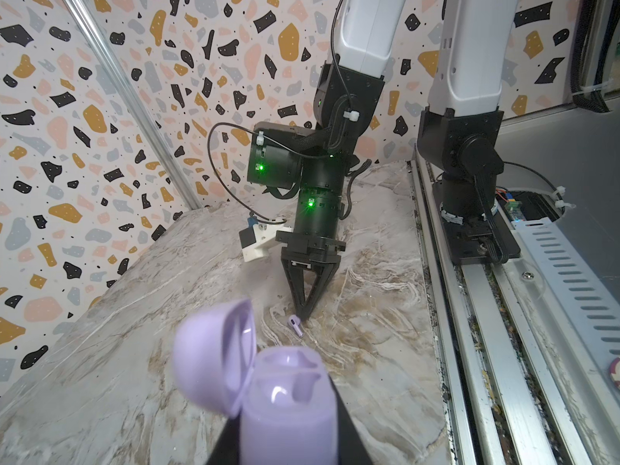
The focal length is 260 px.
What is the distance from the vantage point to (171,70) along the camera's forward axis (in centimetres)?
70.9

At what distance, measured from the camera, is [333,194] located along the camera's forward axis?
0.33 meters

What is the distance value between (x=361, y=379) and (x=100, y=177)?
768 mm

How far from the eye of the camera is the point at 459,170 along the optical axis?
0.34 metres

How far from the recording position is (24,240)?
491 millimetres

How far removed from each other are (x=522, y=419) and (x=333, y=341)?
171 millimetres

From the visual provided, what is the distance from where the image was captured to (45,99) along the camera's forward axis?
1.837ft

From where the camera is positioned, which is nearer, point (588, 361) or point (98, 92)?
point (588, 361)

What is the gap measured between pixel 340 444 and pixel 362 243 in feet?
1.27

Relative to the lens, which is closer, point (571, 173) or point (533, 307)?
point (533, 307)

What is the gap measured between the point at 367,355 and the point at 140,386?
0.32 metres

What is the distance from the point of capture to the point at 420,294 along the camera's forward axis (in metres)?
0.33

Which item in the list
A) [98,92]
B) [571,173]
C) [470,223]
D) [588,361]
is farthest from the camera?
[98,92]

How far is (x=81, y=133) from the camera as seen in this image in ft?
2.04

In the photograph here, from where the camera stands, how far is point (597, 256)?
0.31 meters

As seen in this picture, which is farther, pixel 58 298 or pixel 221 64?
pixel 221 64

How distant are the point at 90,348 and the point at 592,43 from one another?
1.04 m

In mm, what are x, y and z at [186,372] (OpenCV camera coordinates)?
(-36, 38, 71)

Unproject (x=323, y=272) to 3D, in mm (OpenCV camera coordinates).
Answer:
(15, 47, 323)

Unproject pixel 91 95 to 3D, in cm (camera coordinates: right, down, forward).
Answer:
(-57.7, -33.6, 65.7)

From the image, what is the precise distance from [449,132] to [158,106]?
2.630ft

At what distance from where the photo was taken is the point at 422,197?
50.0 cm

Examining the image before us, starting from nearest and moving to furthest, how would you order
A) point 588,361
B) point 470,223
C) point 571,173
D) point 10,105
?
point 588,361, point 470,223, point 571,173, point 10,105
